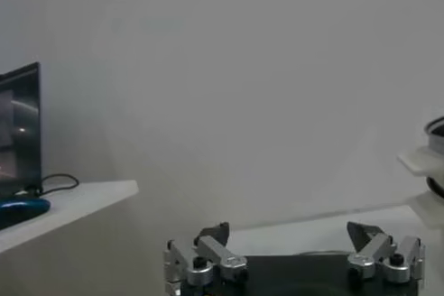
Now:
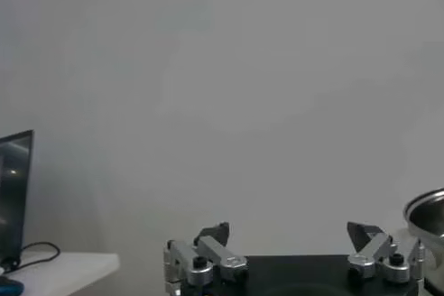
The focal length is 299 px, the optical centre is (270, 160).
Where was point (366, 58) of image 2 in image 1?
out of view
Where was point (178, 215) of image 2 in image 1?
[191, 151]
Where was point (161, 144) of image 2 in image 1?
[170, 79]
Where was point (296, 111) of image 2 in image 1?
[310, 39]
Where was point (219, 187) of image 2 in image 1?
[231, 122]
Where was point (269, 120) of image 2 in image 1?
[281, 50]
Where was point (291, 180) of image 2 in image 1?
[304, 113]
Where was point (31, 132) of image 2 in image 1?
[36, 64]
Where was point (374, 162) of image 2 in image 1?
[392, 93]
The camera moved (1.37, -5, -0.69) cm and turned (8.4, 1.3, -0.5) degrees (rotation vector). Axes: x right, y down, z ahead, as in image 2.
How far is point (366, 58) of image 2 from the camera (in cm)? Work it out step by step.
In image 1: out of view, so can't triangulate
Depth by eye ~ 63.4 cm
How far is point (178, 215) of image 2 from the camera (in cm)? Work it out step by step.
In image 1: (191, 151)
Lens distortion: small
With the camera's turn undone = (191, 151) rotated by (-8.4, -1.3, 0.5) degrees = (183, 194)
Parallax in y = 194 - 215 = -21 px
Pixels from centre = 194 - 160 = 34 px
Depth = (focal length * move down - pixels from centre * move ahead) / parallax = (299 * (-5) - 34 * (-0.69)) / (-21) = (-1495 - (-23.46)) / (-21) = -1471.54 / (-21) = 70.1 cm
